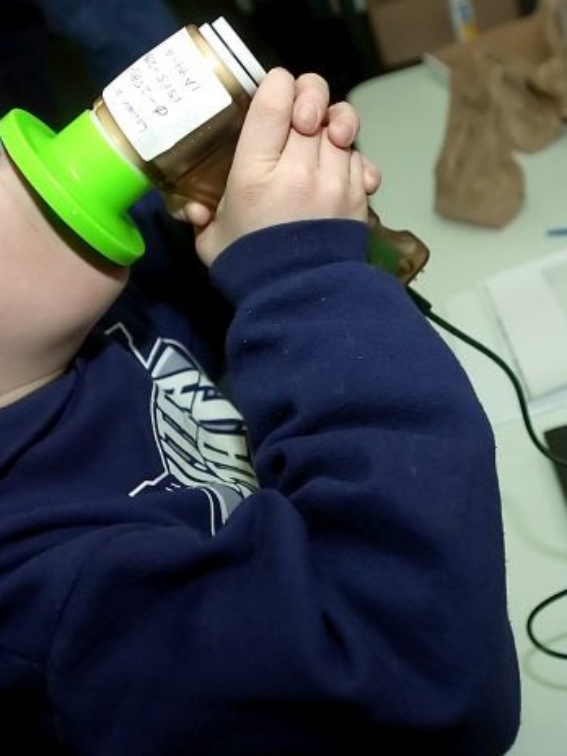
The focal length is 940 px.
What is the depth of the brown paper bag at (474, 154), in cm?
126.4
